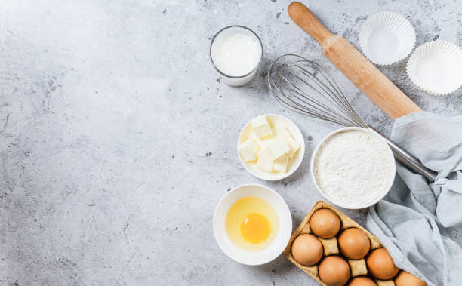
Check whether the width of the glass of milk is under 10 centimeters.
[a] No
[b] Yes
b
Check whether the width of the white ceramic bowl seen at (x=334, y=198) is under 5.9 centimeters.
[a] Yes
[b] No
b
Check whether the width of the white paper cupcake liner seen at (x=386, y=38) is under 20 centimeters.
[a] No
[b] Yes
b
